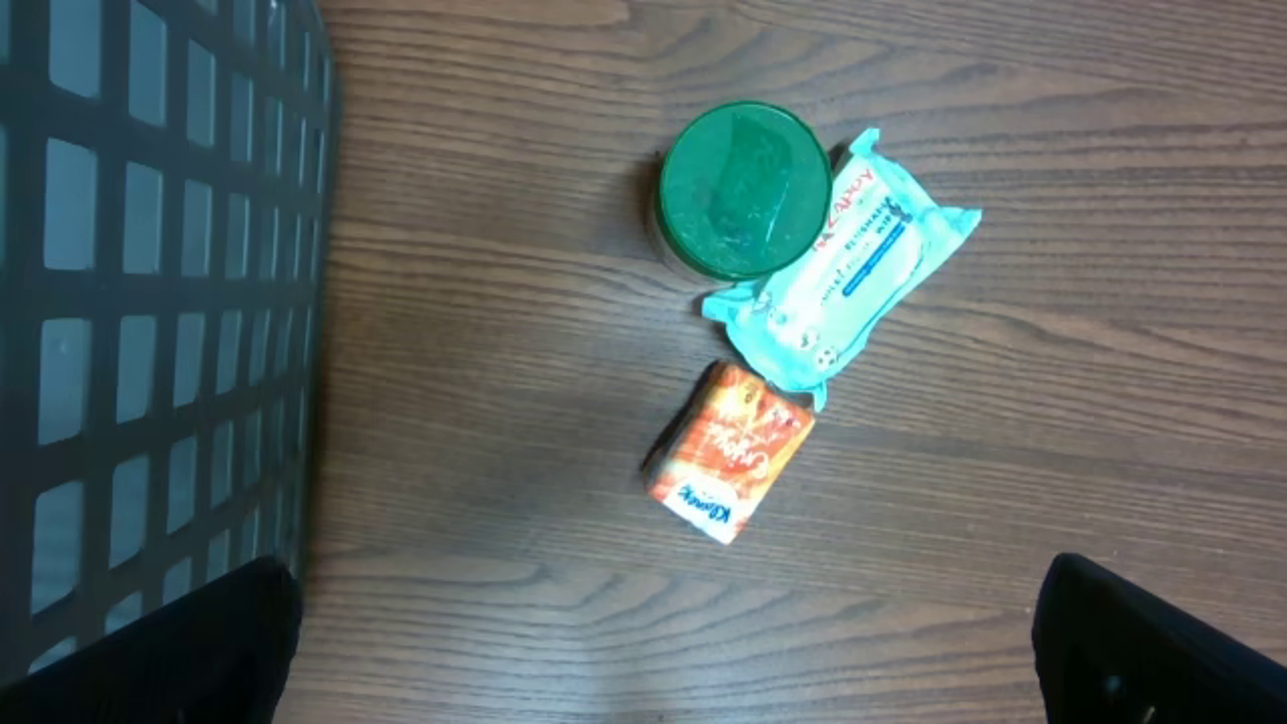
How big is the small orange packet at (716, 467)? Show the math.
Real size: about 7.3 cm
Edges: (683, 518), (769, 389)
Apparent size = sqrt((769 - 683)^2 + (518 - 389)^2) = 155 px
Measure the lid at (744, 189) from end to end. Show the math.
Real size: about 6.5 cm
Edges: (730, 280), (759, 104)
Apparent size = sqrt((759 - 730)^2 + (280 - 104)^2) = 178 px
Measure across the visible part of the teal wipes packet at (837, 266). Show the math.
Real size: about 11.8 cm
Edges: (752, 367), (912, 179)
Apparent size = sqrt((912 - 752)^2 + (367 - 179)^2) = 247 px
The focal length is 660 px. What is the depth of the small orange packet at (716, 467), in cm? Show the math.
Depth = focal length * real size / apparent size = 660 * 7.3 / 155 = 31.1 cm
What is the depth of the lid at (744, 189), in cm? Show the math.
Depth = focal length * real size / apparent size = 660 * 6.5 / 178 = 24.1 cm
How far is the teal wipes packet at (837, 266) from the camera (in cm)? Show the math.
Depth = focal length * real size / apparent size = 660 * 11.8 / 247 = 31.5 cm
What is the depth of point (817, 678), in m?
0.352
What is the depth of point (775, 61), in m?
0.322
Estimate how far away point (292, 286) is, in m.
0.259
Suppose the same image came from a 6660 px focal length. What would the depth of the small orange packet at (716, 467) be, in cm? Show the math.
Depth = focal length * real size / apparent size = 6660 * 7.3 / 155 = 313.7 cm
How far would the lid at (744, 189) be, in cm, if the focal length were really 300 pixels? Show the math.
Depth = focal length * real size / apparent size = 300 * 6.5 / 178 = 11.0 cm
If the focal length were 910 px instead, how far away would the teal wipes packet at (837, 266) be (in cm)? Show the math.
Depth = focal length * real size / apparent size = 910 * 11.8 / 247 = 43.5 cm
